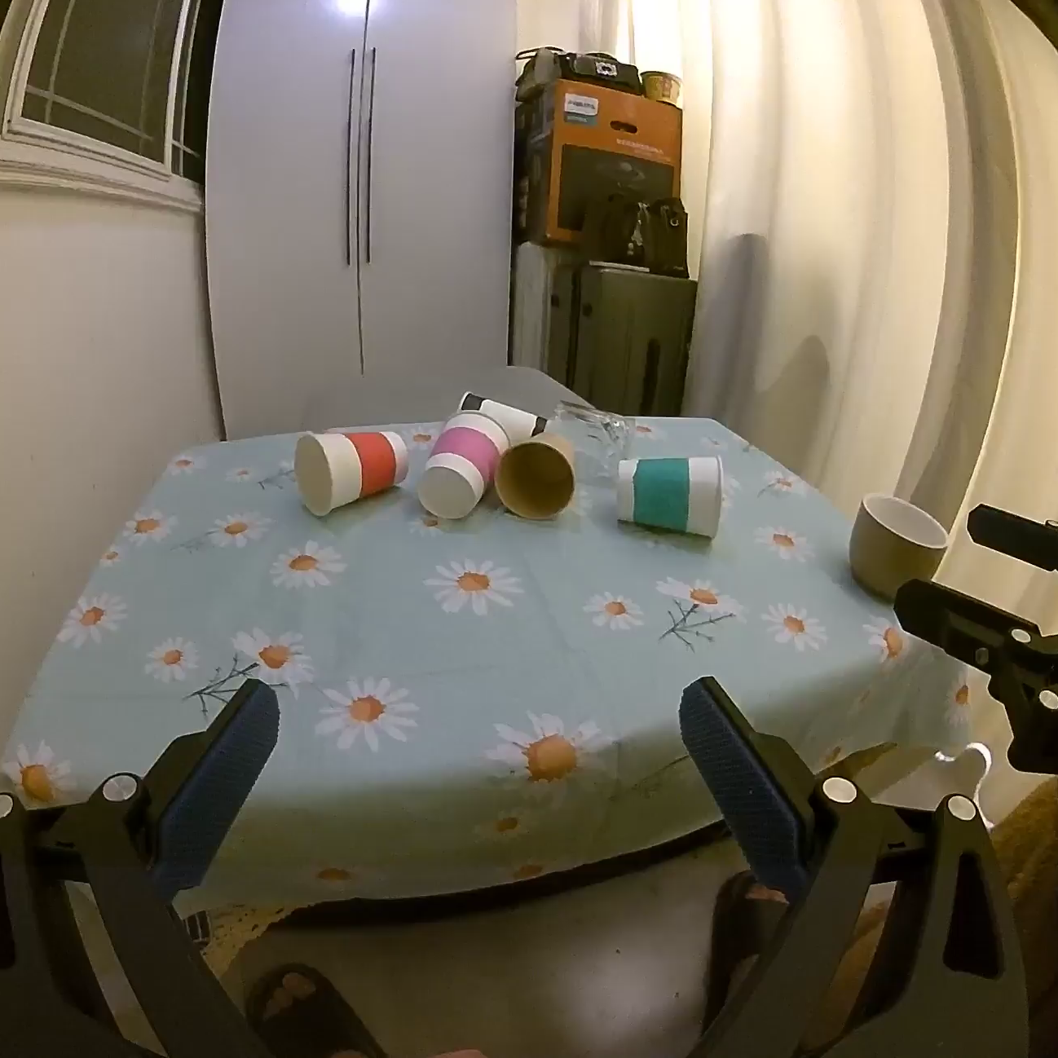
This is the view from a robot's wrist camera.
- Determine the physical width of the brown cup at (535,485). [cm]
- Probably around 7.0cm.
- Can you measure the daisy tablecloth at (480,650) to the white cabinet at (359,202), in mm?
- ~1535mm
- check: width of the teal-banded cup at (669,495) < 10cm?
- yes
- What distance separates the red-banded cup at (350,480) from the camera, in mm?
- The depth is 424mm.
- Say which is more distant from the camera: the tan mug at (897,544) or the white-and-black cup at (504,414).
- It's the white-and-black cup.
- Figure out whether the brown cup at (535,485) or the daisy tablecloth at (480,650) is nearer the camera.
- It's the daisy tablecloth.
